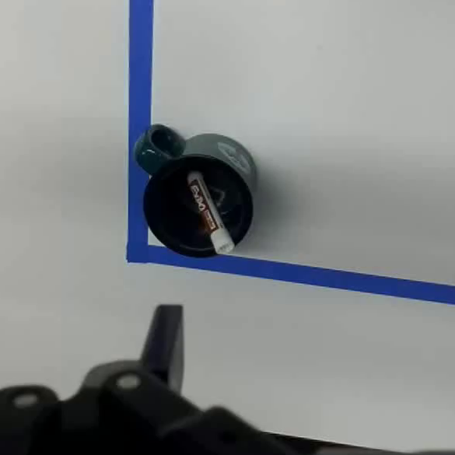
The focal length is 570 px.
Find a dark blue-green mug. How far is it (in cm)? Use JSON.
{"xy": [165, 222], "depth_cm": 55.5}
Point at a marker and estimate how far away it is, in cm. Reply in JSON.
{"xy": [208, 214], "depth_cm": 53.8}
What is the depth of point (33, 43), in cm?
56.9
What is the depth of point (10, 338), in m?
0.75
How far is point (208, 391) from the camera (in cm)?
75.1
